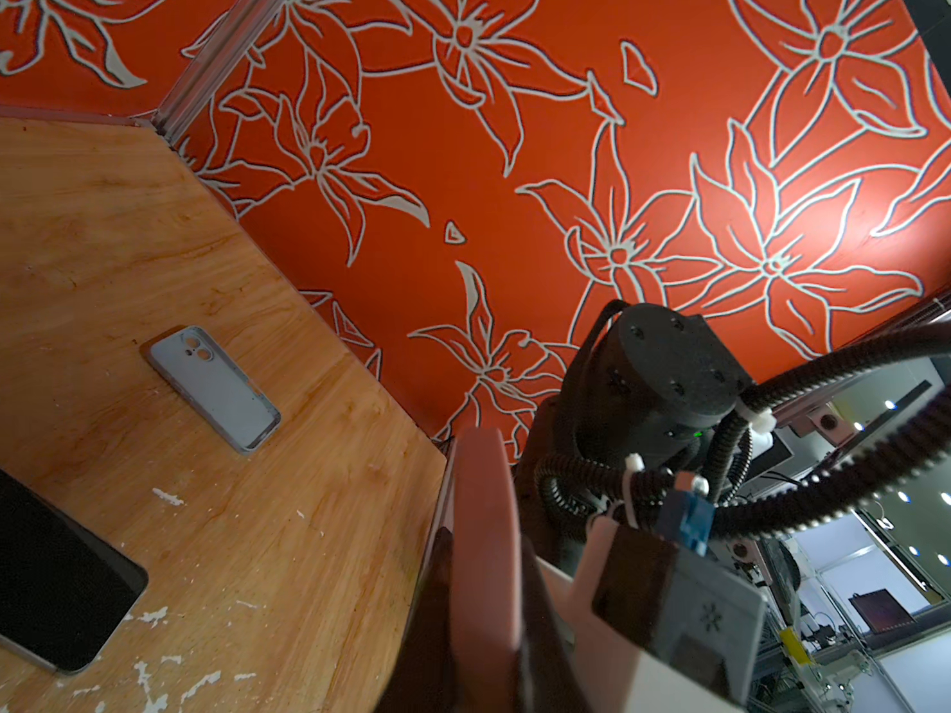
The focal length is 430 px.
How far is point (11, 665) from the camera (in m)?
0.270
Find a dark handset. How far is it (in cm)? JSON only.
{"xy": [3, 564], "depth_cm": 28.6}
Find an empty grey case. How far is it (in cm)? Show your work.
Location: (212, 387)
Edge pixels: (191, 406), (235, 362)
Size in pixels = sqrt((235 - 191)^2 + (406 - 362)^2) = 62 px
Real size: about 7.5 cm
Depth = focal length * real size / size in pixels = 430 * 7.5 / 62 = 52.0 cm
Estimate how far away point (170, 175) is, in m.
0.643
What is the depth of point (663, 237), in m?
0.717
